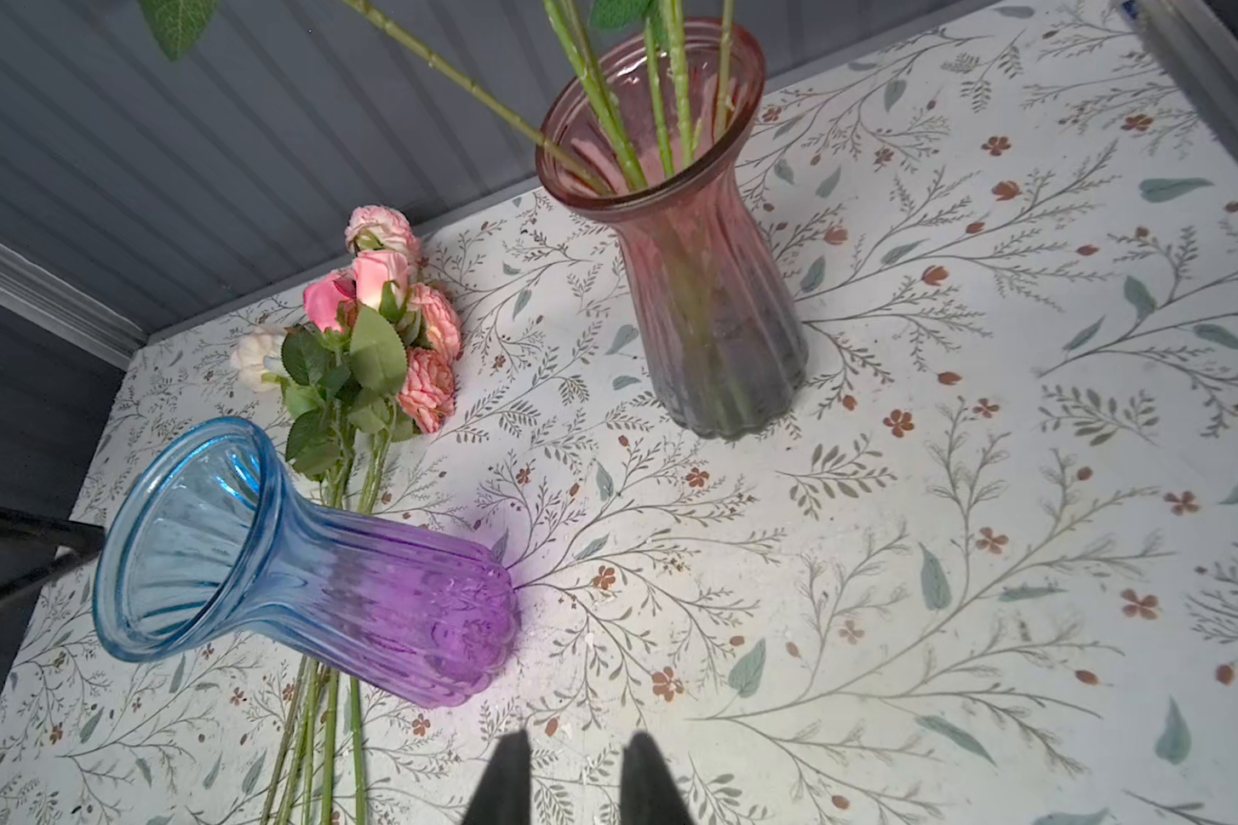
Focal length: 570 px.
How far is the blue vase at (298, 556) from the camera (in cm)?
30.7
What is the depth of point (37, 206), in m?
0.665
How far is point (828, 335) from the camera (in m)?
0.398
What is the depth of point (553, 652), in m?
0.386
